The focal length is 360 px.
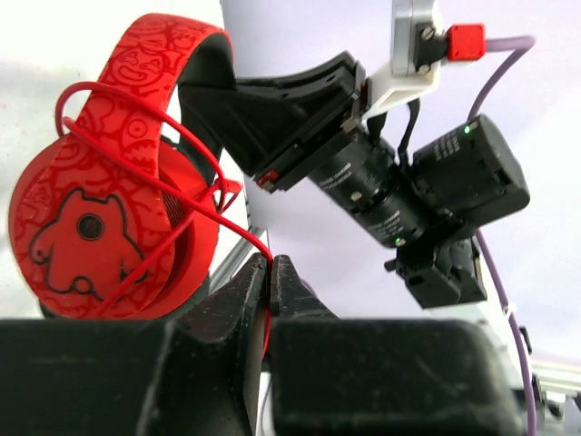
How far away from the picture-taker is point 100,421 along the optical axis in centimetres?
3.0

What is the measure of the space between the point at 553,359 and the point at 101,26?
99.8 cm

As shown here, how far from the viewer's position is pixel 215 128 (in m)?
0.26

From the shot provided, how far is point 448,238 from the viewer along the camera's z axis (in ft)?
0.95

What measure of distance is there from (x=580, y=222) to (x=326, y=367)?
2.597ft

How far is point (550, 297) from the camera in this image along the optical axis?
70.6 centimetres

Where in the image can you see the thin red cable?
[182,195]

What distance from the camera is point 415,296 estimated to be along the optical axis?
12.60 inches

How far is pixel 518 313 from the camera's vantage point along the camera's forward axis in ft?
2.43

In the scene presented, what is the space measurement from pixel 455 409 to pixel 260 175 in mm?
247

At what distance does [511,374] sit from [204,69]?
17.28 inches

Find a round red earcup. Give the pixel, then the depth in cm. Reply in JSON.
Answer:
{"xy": [91, 227], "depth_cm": 13.7}

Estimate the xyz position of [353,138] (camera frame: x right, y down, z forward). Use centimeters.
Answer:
(4.4, -5.2, 22.5)

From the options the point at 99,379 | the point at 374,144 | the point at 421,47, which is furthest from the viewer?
the point at 374,144

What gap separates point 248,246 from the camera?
0.73 meters

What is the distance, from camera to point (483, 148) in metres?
0.24

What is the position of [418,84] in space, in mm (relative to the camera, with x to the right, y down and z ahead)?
(82, -84, 216)

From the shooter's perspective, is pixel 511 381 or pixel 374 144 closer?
pixel 374 144

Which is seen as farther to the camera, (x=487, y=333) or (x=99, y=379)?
(x=487, y=333)
